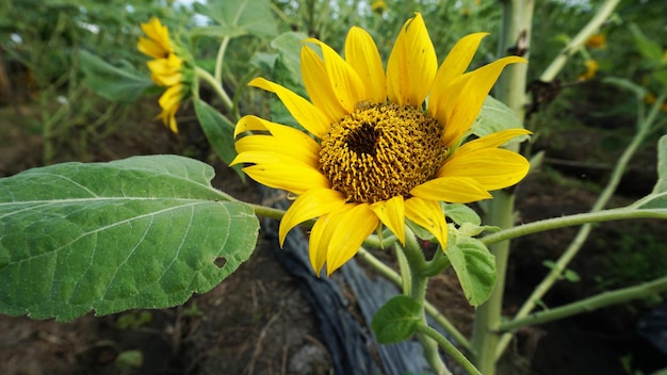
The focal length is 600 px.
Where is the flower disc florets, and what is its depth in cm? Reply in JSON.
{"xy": [381, 151], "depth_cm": 29.1}
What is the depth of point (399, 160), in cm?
28.7
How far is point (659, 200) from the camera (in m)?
0.309
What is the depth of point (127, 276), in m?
0.255
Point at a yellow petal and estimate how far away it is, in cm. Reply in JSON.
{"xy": [411, 64], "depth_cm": 29.3}
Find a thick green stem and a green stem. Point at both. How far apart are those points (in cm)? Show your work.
Thick green stem: pixel (585, 227), depth ~ 53.1 cm
Green stem: pixel (426, 304), depth ~ 41.3 cm
Gap in the image plane ~ 16.5 cm
Depth gap = 53.1 - 41.3 = 11.8 cm
Straight-line distance = sqrt(gap in the image plane**2 + depth gap**2) = sqrt(16.5**2 + 11.8**2) = 20.3 cm
